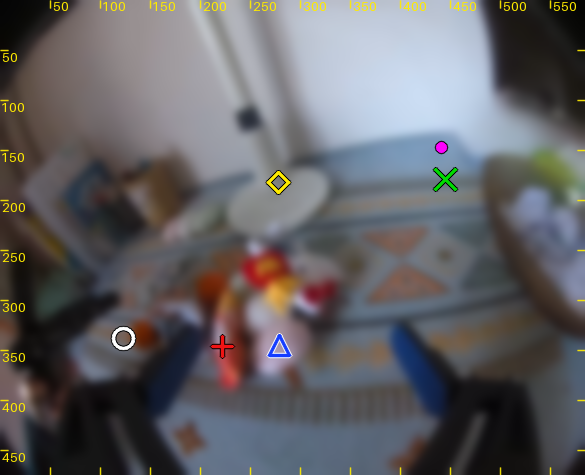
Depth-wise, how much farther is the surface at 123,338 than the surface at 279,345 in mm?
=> The surface at 123,338 is more remote from the camera than the surface at 279,345 by 75 millimeters.
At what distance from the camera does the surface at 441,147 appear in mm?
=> By my estimate, the surface at 441,147 is 294 millimeters from the camera.
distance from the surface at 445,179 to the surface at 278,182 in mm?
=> The estimated distance from the surface at 278,182 to the surface at 445,179 is 271 millimeters.
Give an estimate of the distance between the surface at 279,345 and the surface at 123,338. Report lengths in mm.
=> Straight-line distance, the surface at 279,345 to the surface at 123,338: 258 millimeters.
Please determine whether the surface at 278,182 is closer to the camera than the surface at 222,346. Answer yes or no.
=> No
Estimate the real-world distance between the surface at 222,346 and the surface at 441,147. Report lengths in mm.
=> The segment joining the surface at 222,346 and the surface at 441,147 has a length of 426 millimeters.
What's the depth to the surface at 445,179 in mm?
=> In this image, the depth of the surface at 445,179 is roughly 284 millimeters.
